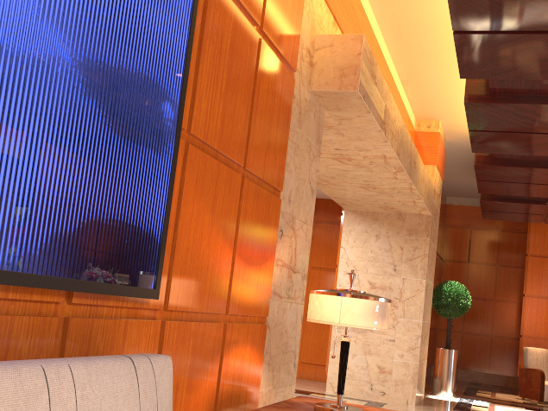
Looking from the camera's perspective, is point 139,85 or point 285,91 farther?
point 285,91

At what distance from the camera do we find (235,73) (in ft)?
12.9

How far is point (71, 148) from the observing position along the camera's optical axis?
2.42 metres

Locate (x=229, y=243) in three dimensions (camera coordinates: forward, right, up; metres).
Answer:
(4.04, -0.24, -0.20)

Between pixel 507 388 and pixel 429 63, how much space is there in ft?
32.5

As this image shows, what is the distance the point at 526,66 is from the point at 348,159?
2.22 m

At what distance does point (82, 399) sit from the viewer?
2.17 meters

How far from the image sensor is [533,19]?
206 inches

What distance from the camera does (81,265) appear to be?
2537mm

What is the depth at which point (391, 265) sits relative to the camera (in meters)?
11.3

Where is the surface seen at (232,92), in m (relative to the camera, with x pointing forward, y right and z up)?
(3.93, -0.21, 0.58)

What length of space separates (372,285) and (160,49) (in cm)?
878

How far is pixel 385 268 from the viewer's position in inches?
447

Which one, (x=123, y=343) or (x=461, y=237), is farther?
(x=461, y=237)

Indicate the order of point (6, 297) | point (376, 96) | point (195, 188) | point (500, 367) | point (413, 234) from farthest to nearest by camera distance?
point (500, 367), point (413, 234), point (376, 96), point (195, 188), point (6, 297)

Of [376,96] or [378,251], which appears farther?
[378,251]

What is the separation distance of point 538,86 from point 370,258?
496cm

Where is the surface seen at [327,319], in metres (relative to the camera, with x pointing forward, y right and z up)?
(4.08, 0.28, -0.61)

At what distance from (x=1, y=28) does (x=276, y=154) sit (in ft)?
9.18

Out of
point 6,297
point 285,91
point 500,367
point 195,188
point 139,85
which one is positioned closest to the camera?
point 6,297

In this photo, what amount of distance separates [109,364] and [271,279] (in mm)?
2508

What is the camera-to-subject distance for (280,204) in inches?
193

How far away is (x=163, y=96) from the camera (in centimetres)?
304
